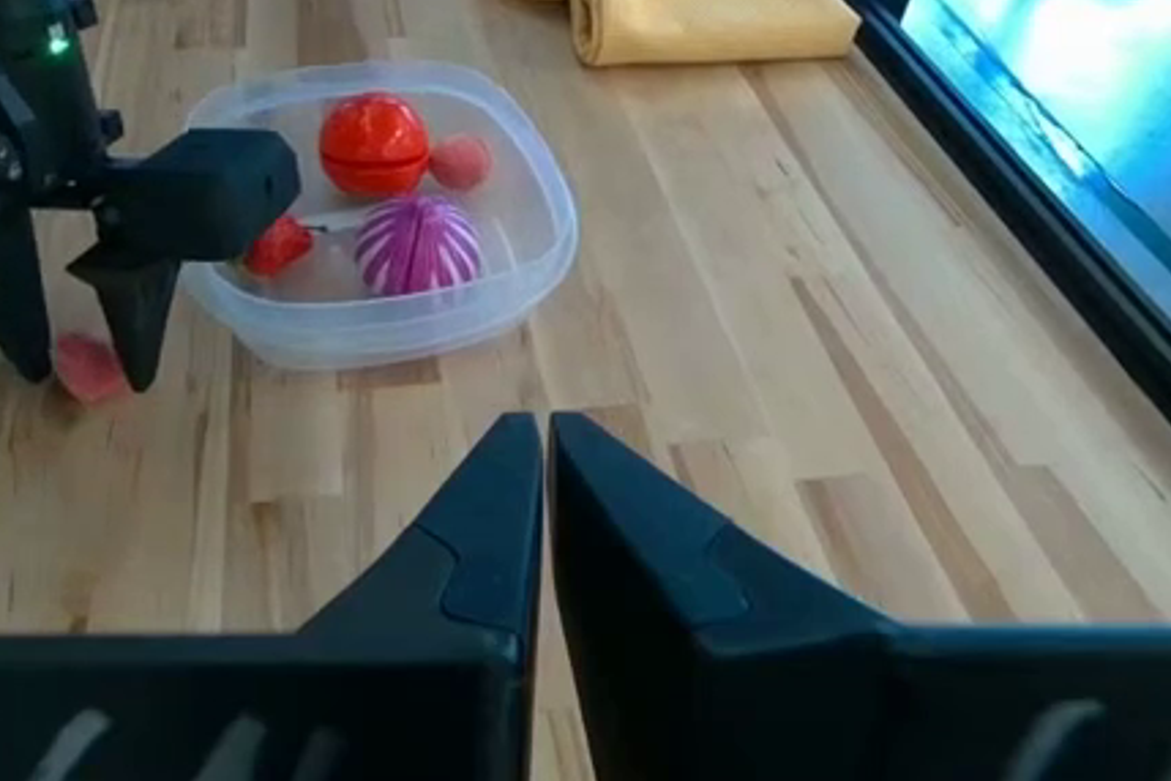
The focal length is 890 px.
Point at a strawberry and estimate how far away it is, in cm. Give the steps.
Position in the image: (290, 249)
Opposite edges: (254, 273), (302, 225)
Span in the image = √((302 − 254)² + (273 − 225)²) = 68 px
Physical span ≈ 3.0 cm
Depth = focal length × physical span ÷ span in the image = 890 × 3.0 ÷ 68 = 39.3 cm
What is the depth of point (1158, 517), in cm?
35.3
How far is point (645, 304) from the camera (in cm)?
41.5
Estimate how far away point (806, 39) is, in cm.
56.8
